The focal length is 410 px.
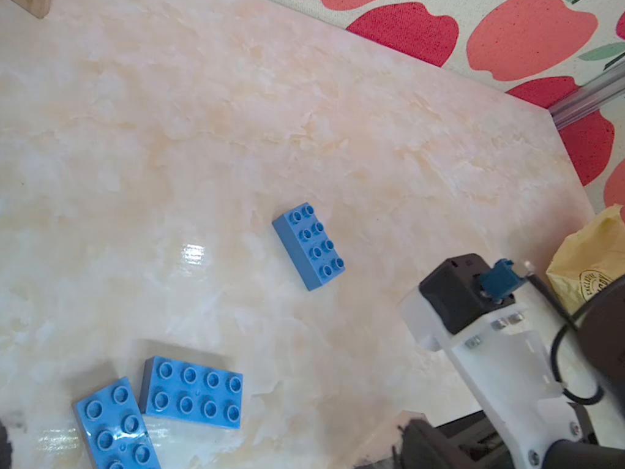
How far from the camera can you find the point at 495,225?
57.4 centimetres

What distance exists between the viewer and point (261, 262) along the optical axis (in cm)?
34.5

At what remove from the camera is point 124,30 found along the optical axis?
1.113 feet

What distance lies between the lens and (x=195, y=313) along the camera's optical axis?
0.962 ft

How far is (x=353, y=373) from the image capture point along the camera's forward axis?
0.362 meters

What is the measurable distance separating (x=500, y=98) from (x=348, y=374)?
1.782 feet

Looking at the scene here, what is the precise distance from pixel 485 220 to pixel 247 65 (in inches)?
13.29

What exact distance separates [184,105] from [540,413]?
312mm

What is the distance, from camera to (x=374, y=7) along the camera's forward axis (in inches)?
22.59

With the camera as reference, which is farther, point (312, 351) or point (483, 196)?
point (483, 196)

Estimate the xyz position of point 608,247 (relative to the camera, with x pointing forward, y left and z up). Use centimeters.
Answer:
(58.3, -33.0, -1.1)

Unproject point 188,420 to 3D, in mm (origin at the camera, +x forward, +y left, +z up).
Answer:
(248, 76, -106)

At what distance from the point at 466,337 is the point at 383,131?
1.072ft

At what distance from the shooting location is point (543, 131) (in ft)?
2.508

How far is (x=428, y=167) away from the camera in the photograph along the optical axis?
53.9cm

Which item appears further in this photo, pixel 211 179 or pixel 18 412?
pixel 211 179

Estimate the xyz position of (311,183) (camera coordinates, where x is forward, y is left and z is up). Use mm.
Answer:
(412, 4, 47)

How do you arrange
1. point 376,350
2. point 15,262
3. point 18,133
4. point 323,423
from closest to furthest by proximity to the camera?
point 15,262
point 18,133
point 323,423
point 376,350

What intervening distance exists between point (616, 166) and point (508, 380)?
0.696 meters

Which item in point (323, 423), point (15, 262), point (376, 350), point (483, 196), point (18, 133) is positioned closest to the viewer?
point (15, 262)

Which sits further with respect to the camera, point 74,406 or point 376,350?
point 376,350

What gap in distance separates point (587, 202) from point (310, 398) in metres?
0.603

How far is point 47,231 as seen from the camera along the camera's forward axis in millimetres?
245
